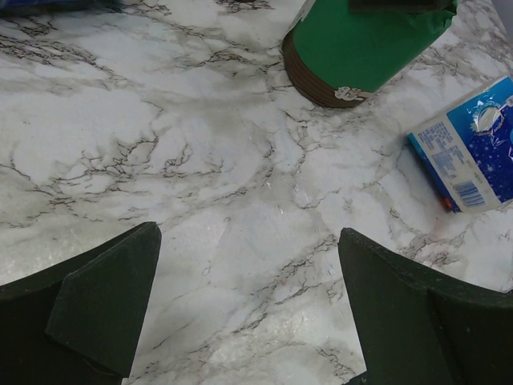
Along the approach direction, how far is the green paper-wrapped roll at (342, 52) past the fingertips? Approximately 191 mm.
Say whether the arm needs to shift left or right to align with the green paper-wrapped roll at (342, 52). Right, as far as I can tell.
